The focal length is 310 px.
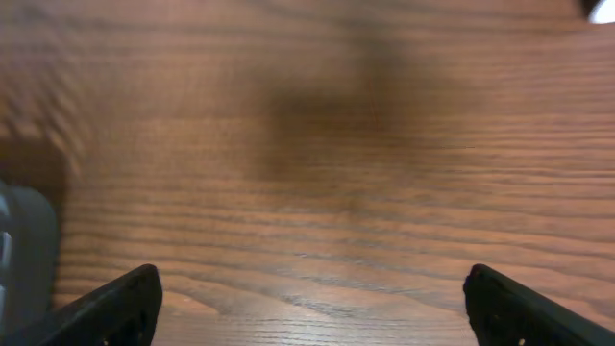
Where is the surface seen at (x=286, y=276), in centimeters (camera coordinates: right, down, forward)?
(-1.6, 7.0, 21.3)

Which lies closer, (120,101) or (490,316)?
(490,316)

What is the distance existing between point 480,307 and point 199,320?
0.192 m

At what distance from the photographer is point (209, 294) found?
21.8 cm

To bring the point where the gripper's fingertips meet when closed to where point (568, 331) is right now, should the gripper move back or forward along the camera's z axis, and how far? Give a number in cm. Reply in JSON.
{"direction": "back", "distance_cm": 3.5}

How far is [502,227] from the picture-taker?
202 mm

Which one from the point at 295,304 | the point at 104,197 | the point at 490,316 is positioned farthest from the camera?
the point at 104,197

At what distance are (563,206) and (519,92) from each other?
80mm

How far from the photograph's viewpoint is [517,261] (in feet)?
0.651

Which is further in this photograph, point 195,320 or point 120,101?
point 120,101

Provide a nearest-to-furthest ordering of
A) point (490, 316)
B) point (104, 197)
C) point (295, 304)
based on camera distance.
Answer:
point (490, 316) → point (295, 304) → point (104, 197)

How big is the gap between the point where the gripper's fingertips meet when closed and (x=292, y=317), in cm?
13.1

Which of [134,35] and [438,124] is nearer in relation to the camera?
[438,124]

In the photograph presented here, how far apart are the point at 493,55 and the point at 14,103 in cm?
37.9

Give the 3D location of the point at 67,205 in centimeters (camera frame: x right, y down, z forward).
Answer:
(-18.8, 2.4, 23.9)

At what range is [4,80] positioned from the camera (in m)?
0.263

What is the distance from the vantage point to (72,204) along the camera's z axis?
0.239 meters

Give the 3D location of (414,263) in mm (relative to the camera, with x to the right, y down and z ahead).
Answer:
(69, 59, 205)

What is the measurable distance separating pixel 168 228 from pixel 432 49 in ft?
0.761

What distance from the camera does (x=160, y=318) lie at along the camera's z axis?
0.717 ft

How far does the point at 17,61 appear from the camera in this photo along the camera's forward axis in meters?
0.264

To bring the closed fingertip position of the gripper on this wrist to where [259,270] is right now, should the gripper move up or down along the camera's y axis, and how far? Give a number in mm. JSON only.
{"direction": "down", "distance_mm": 33}

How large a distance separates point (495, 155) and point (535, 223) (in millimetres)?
50

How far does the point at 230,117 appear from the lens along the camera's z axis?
0.770 ft

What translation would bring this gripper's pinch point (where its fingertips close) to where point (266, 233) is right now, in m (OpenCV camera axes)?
(-0.029, 0.008, 0.124)

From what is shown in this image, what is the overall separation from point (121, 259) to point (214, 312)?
0.267 ft

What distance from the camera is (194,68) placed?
0.244m
